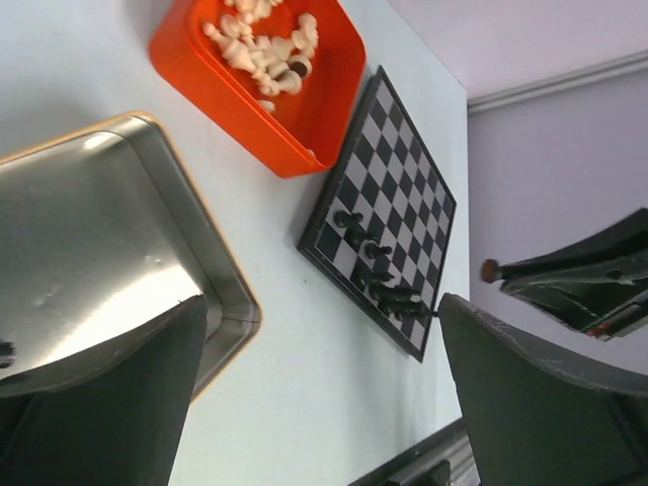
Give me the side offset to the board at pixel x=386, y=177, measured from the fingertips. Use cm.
right 8.4 centimetres
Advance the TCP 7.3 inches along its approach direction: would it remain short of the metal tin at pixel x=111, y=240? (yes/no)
no
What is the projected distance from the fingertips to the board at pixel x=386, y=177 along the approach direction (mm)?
339 millimetres
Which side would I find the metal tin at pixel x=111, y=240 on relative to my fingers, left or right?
left
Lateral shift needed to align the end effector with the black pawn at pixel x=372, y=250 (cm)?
right 5.9 centimetres
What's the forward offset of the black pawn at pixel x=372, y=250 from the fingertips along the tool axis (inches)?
9.1 inches
